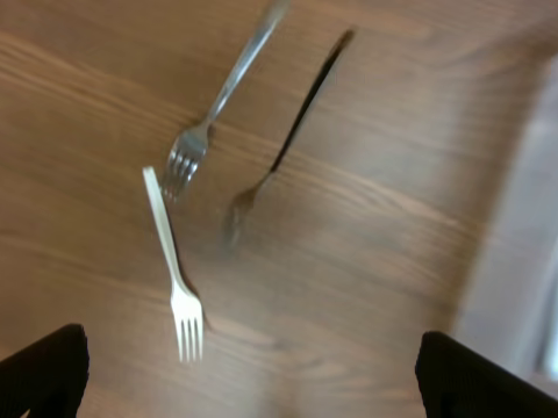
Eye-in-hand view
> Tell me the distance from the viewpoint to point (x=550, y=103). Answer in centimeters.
29.8 centimeters
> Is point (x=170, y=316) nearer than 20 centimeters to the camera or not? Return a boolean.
False
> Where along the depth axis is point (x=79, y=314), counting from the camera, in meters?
0.341 meters
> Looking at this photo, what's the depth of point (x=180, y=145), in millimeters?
310 millimeters
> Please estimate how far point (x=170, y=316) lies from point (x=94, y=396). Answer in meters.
0.120 meters
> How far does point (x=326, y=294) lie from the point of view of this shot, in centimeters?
33.0 centimeters
